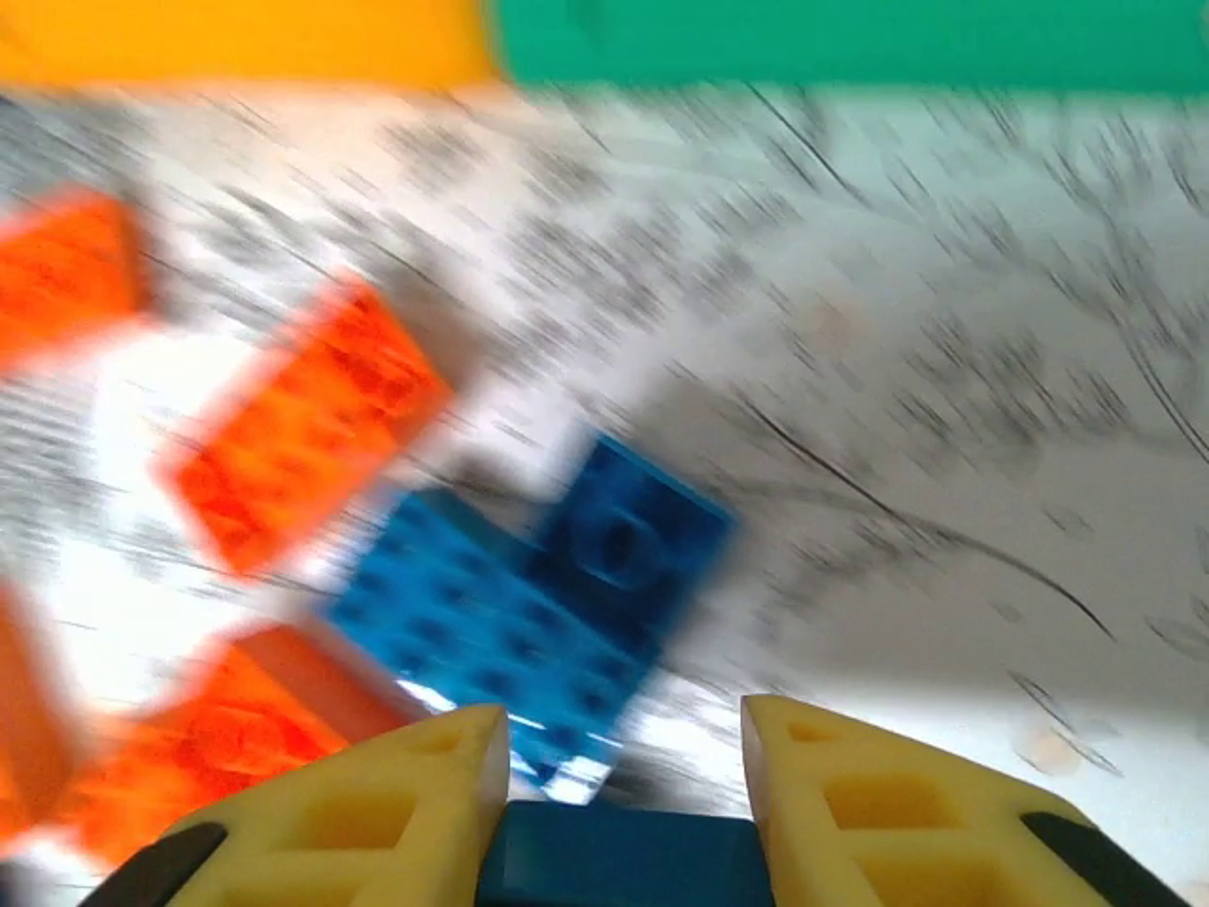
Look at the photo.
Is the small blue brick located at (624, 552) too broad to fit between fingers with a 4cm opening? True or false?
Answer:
false
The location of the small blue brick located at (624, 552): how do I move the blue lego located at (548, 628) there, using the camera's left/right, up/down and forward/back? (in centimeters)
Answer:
right 1.4, then up 1.4, then back 0.2
